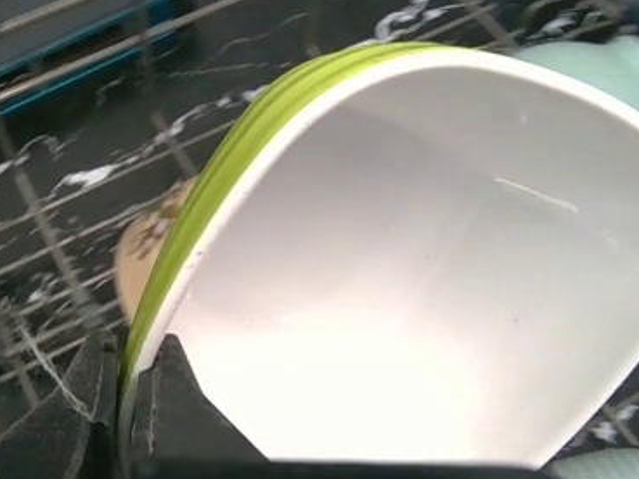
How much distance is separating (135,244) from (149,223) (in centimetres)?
1.0

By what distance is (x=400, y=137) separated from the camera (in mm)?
160

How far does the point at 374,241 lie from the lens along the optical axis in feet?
0.593

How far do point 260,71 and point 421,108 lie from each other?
362mm

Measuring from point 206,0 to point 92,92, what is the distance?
0.108 m

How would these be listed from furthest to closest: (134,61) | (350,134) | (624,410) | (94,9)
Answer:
(134,61) → (94,9) → (624,410) → (350,134)

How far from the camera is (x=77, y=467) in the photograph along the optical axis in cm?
7.7

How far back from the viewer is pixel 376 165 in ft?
0.544

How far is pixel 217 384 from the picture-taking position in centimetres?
17.1

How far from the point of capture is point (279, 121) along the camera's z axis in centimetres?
11.6

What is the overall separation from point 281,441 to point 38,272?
0.286 m

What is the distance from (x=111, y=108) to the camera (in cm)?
47.6

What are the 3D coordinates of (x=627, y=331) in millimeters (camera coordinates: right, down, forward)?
(65, 20, 177)

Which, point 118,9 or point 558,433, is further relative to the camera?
point 118,9

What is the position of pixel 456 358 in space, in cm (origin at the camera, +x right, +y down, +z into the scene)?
(3.2, 2.9, 19.3)

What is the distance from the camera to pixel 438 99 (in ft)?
0.481

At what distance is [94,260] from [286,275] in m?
0.276

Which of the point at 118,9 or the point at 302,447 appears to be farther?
the point at 118,9

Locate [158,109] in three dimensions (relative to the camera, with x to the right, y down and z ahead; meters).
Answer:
(-0.104, -0.084, 0.477)

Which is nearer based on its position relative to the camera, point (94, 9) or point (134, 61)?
point (94, 9)

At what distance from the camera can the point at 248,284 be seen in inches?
6.81

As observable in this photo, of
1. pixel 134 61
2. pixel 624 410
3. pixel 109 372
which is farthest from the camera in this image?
pixel 134 61

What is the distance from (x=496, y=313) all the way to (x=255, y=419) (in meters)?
0.062
